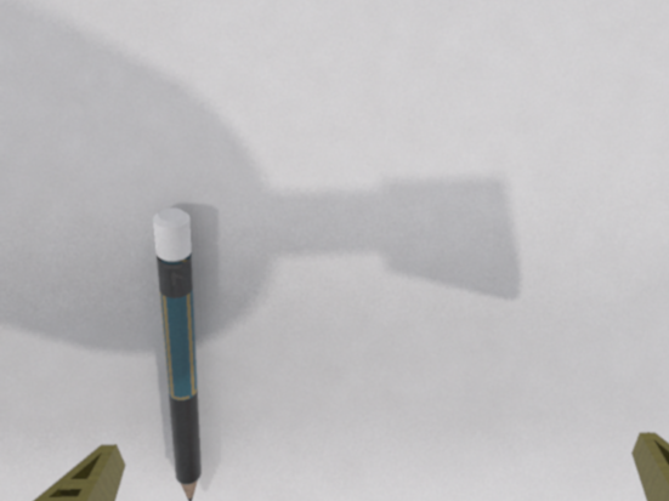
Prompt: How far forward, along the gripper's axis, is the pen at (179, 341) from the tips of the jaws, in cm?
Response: 2.6 cm

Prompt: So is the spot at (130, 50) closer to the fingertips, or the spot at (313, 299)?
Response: the spot at (313, 299)

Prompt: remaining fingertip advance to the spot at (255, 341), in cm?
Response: 3.4 cm

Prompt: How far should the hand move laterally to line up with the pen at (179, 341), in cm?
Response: 4.8 cm to the left

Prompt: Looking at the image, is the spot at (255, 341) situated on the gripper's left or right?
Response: left

